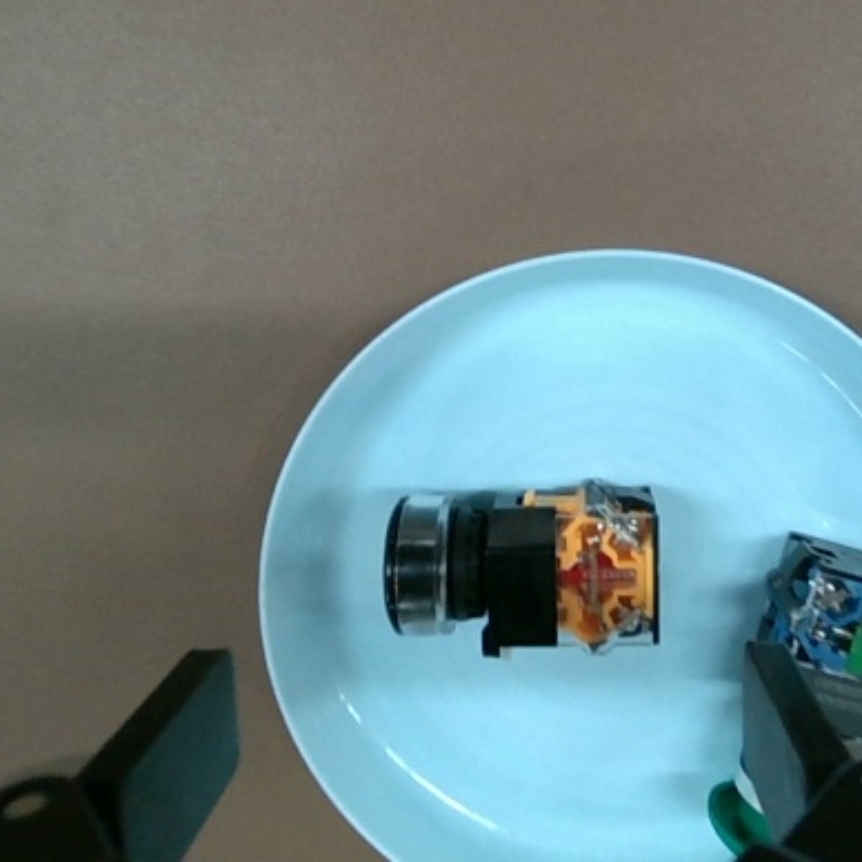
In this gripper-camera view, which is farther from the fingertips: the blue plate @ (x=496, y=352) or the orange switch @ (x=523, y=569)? The blue plate
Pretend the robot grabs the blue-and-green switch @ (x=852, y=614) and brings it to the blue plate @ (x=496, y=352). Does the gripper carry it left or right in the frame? Left
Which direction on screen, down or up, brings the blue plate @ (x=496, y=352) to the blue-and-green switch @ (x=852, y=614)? Down
